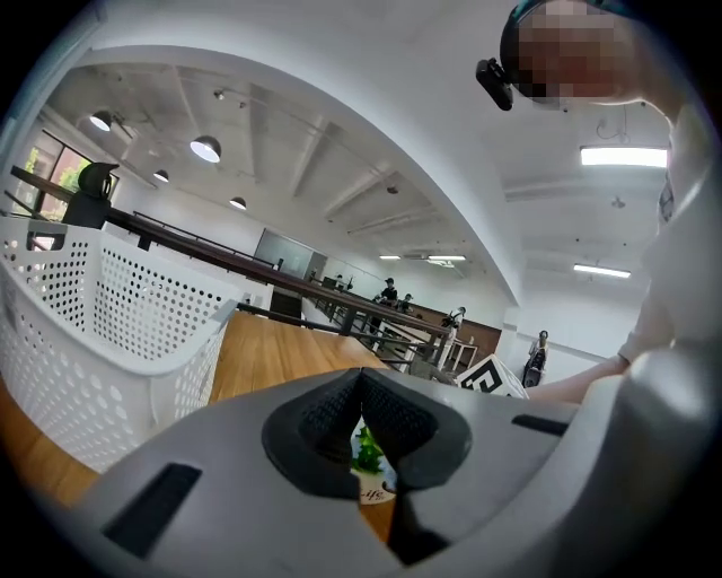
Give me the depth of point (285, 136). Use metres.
2.844 m
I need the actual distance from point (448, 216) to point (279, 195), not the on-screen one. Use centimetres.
584.2 cm
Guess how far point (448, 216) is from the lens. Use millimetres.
1627 mm
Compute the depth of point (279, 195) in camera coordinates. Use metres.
5.309 m
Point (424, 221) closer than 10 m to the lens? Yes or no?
yes
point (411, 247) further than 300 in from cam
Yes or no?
no
